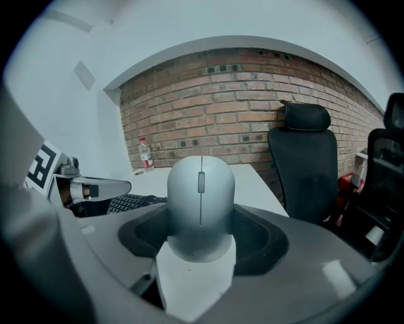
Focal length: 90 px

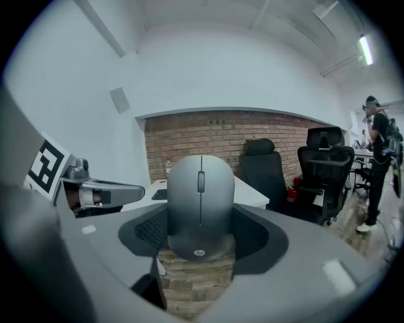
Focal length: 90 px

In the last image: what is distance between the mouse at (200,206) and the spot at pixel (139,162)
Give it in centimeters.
97.9 cm
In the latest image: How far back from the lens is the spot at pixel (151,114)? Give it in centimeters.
78.7 cm
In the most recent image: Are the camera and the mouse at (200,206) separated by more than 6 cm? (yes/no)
yes
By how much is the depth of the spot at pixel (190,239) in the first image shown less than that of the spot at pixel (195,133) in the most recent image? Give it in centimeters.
89.9 cm
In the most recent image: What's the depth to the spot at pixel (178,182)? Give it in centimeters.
8.1 cm
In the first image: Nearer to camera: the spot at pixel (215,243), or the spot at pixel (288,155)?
the spot at pixel (215,243)
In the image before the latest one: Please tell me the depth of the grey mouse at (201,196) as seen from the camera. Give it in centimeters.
7.4 cm
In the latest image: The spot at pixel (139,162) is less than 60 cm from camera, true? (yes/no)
no
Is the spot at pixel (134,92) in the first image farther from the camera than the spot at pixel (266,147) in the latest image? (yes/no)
no
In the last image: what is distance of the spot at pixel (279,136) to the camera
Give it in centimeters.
102.3 cm
